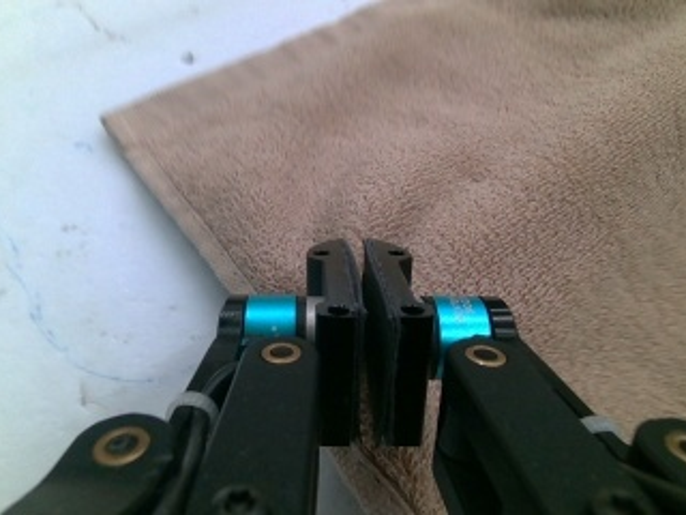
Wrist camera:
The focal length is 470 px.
I need to know which is nearer the camera, the hem @ (x=179, y=204) or the spot at (x=309, y=89).
the hem @ (x=179, y=204)
I need to know which is nearer the camera, the spot at (x=76, y=162) or the spot at (x=498, y=222).
the spot at (x=498, y=222)
Checking: how far is the spot at (x=389, y=196) from my camera right now? No need to be exact.
~0.14 m
At what distance from the camera does the spot at (x=189, y=142) appear? No need to be exact.
~0.15 m
Report the point-to-point distance between the spot at (x=389, y=196) and the hem @ (x=179, y=204). No need to be exact.
~0.06 m
how far away is the spot at (x=494, y=207) from the spot at (x=76, y=162)
No need to be exact.
~0.14 m
Length of the straight line joining the spot at (x=189, y=142) and the spot at (x=309, y=89)? No need to be exact.
~0.05 m
